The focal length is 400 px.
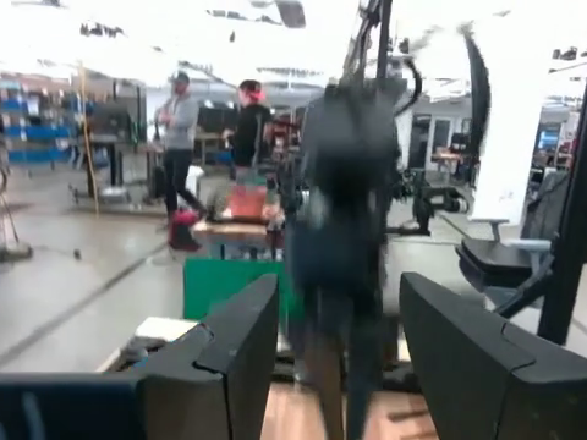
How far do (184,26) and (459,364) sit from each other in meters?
5.64

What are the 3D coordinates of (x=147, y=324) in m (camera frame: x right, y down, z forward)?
(-0.309, 0.222, 0.846)

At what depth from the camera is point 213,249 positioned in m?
1.81

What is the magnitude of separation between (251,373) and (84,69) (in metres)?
6.09

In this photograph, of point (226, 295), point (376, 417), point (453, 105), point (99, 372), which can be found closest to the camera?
point (376, 417)

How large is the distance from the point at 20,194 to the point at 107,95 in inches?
73.61

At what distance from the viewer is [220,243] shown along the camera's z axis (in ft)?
5.83

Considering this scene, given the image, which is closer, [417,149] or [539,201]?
[539,201]

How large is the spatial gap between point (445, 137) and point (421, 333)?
5.08 meters

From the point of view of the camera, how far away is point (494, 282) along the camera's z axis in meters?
2.08

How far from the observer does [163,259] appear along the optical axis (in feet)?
12.89

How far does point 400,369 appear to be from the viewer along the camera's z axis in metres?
0.70

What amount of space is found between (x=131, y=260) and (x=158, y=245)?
529 mm

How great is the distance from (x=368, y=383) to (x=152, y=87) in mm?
5641

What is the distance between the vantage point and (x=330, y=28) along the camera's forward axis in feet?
16.13

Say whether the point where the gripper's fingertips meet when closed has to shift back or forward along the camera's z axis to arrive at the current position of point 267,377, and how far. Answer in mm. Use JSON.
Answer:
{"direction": "back", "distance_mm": 22}

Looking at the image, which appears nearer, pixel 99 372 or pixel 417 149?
pixel 99 372

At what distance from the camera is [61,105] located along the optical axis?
533.4cm

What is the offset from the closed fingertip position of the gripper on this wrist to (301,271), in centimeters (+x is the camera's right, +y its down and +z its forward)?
(-0.9, 1.2, 13.3)

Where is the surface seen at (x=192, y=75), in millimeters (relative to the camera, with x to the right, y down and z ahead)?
(-1297, -1867, 5151)

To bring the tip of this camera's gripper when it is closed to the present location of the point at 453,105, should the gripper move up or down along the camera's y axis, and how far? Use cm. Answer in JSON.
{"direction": "up", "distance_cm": 137.4}

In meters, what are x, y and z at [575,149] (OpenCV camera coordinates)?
(0.424, -0.106, 0.577)

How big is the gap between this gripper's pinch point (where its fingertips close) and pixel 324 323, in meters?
0.14

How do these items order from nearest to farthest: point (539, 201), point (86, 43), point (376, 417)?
point (376, 417) < point (539, 201) < point (86, 43)

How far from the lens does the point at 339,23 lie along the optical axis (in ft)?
16.09

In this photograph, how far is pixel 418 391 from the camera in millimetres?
676

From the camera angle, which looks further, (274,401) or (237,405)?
(274,401)
